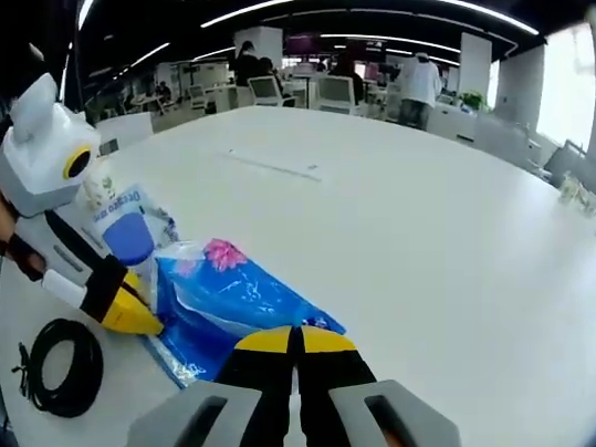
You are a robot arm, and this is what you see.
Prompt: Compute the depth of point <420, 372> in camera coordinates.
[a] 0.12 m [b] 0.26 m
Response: [a] 0.12 m

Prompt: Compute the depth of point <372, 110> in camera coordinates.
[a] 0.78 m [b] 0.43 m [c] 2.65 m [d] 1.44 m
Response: [c] 2.65 m

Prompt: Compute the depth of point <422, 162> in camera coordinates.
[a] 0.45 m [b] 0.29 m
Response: [a] 0.45 m

